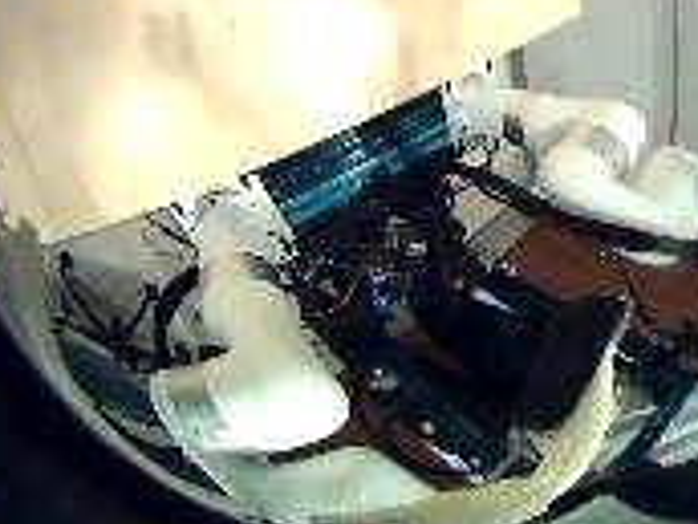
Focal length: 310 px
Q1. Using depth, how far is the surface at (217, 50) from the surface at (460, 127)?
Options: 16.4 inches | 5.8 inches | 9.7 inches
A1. 16.4 inches

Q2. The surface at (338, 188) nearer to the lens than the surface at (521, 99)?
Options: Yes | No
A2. No

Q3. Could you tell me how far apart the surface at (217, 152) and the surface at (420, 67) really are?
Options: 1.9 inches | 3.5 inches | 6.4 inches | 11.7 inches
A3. 11.7 inches

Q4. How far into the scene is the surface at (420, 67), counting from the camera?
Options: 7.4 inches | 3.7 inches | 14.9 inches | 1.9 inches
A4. 14.9 inches

